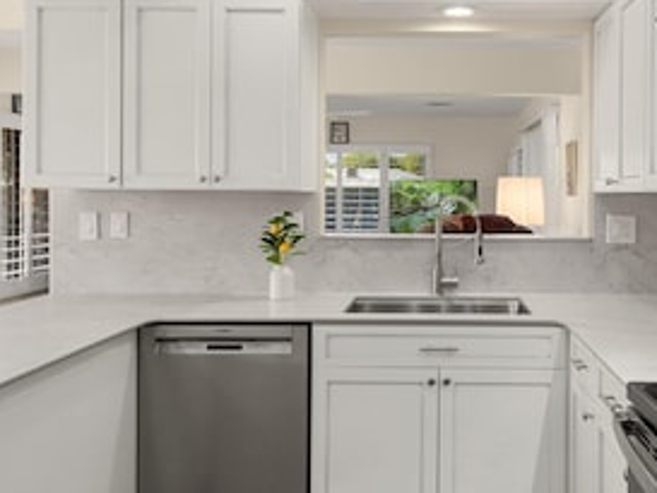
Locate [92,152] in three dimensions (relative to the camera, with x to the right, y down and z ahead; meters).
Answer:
(-0.90, -0.38, 3.27)

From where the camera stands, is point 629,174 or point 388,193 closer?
point 629,174

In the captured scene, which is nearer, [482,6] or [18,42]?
[482,6]

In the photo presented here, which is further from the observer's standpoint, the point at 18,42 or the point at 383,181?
the point at 383,181

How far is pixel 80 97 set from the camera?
10.7 feet

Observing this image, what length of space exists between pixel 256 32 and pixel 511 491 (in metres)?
1.96

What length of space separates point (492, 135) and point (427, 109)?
1.01 m

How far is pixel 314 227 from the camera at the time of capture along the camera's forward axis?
11.7 ft

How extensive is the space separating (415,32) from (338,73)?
2.40 metres

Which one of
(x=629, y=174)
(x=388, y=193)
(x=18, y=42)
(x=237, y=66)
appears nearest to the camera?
(x=629, y=174)

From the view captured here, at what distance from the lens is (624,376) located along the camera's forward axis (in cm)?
190

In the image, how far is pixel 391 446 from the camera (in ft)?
9.41

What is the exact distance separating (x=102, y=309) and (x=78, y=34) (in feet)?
3.51

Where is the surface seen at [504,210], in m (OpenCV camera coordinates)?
(0.95, -0.20, 4.22)

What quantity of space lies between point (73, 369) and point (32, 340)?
0.17 m

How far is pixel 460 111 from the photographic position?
850 centimetres

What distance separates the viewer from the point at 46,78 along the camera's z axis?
326 cm

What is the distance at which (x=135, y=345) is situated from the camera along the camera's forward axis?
115 inches

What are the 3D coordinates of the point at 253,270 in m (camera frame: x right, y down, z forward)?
(-0.30, 0.09, 3.53)

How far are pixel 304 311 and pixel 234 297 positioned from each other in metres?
0.54

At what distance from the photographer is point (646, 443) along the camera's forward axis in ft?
5.26

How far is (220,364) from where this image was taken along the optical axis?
2917 millimetres

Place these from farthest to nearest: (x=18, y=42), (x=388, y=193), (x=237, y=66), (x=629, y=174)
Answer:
1. (x=388, y=193)
2. (x=18, y=42)
3. (x=237, y=66)
4. (x=629, y=174)
